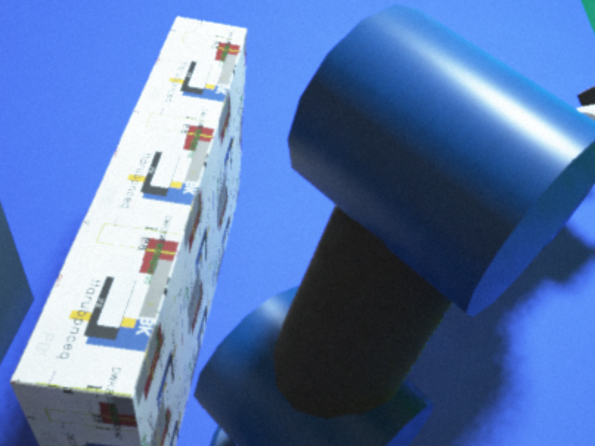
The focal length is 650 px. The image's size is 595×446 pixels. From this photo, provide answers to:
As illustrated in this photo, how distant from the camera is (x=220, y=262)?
0.580 meters

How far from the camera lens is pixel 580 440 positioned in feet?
1.678

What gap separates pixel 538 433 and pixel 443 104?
0.372m

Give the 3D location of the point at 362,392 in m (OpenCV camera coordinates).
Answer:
(0.032, 0.083, 0.323)

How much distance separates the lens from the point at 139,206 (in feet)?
1.243

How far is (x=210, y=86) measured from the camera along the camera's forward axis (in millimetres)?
454

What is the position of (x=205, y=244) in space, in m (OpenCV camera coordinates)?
(-0.063, 0.015, 0.467)

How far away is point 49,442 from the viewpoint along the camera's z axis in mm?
356

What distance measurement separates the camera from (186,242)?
1.263ft

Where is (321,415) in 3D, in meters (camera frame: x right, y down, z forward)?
(0.012, 0.098, 0.336)

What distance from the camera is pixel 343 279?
29.4 cm

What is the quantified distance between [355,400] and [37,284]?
13.28 inches

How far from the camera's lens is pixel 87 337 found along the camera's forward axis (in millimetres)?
324

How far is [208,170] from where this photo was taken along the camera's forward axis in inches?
16.71
